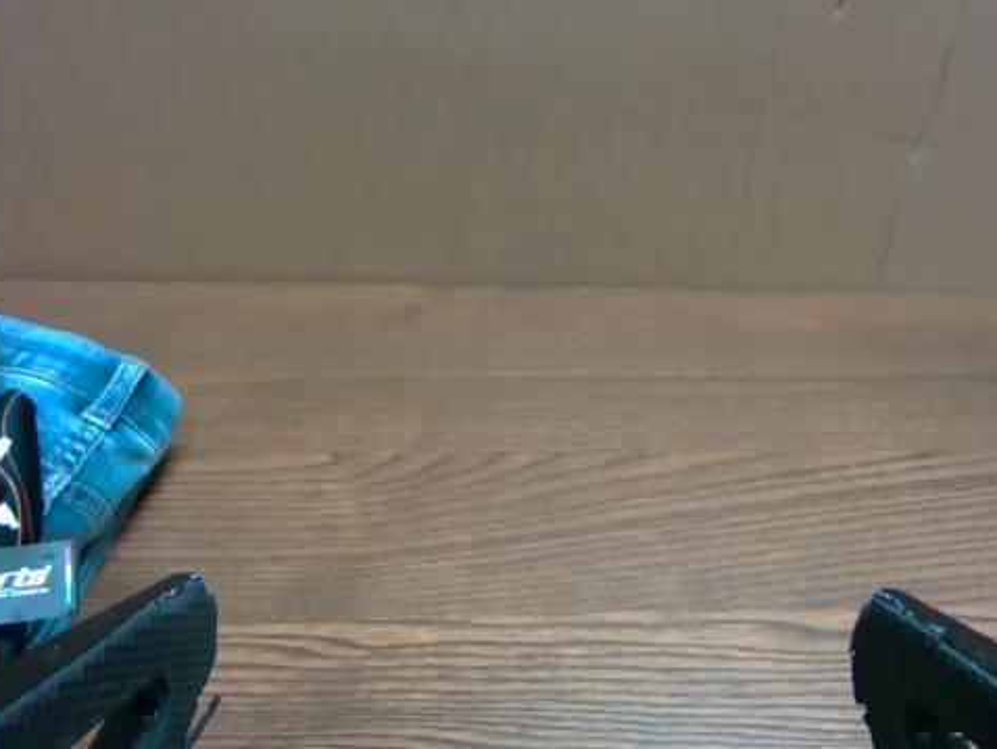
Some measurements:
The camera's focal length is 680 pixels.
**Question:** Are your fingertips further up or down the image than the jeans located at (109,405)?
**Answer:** In the image, the fingertips appear further down.

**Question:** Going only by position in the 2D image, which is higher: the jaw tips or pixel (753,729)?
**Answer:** In the 2D image, the jaw tips appear higher than pixel (753,729).

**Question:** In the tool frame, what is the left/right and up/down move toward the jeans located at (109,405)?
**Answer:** The in-plane displacement from the gripper axis to the jeans located at (109,405) amounts to 21 centimeters to the left and 8 centimeters down.

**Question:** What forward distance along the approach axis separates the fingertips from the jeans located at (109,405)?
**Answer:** It's 21 centimeters.

